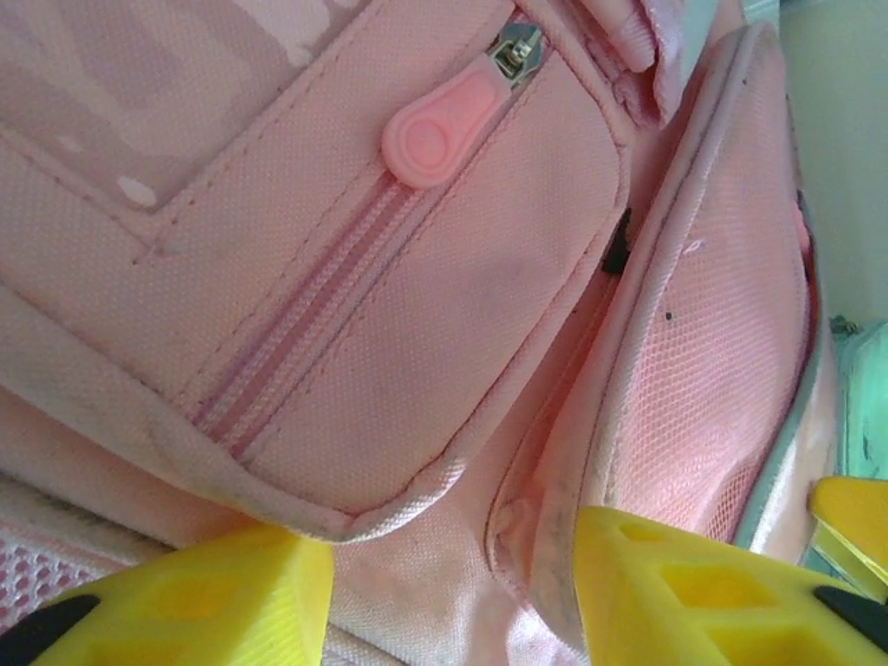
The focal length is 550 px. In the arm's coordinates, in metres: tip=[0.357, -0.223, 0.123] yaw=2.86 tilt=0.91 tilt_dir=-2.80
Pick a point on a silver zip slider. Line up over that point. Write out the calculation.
Silver zip slider: at (516, 54)
Spot straight below the gripper: (411, 522)
Offset right in the picture ≈ 0.011 m
Offset up in the picture ≈ 0.085 m
Picture right, in the arm's axes = (cos(yaw), sin(yaw)) = (cos(2.86), sin(2.86)) = (-0.961, 0.278)
Picture up, in the arm's axes = (-sin(yaw), cos(yaw)) = (-0.278, -0.961)
Move = offset right * picture right + offset up * picture up = 0.011 * (-0.961, 0.278) + 0.085 * (-0.278, -0.961) = (-0.034, -0.079) m
Goal = tip + move = (0.357, -0.223) + (-0.034, -0.079) = (0.323, -0.302) m
Length of the move = sqrt((-0.034)^2 + (-0.079)^2) = 0.086 m
Already lined up (within 0.02 m)? 0.086 >= 0.02, so no
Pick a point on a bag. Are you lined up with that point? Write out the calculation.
Bag: at (365, 294)
Spot straight below the gripper: (411, 522)
Offset right in the picture ≈ -0.018 m
Offset up in the picture ≈ 0.041 m
Picture right, in the arm's axes = (cos(yaw), sin(yaw)) = (cos(2.86), sin(2.86)) = (-0.961, 0.278)
Picture up, in the arm's axes = (-sin(yaw), cos(yaw)) = (-0.278, -0.961)
Move = offset right * picture right + offset up * picture up = -0.018 * (-0.961, 0.278) + 0.041 * (-0.278, -0.961) = (0.006, -0.044) m
Goal = tip + move = (0.357, -0.223) + (0.006, -0.044) = (0.363, -0.267) m
Length of the move = sqrt(0.006^2 + (-0.044)^2) = 0.044 m
Lined up (within 0.02 m)? 0.044 >= 0.02, so no
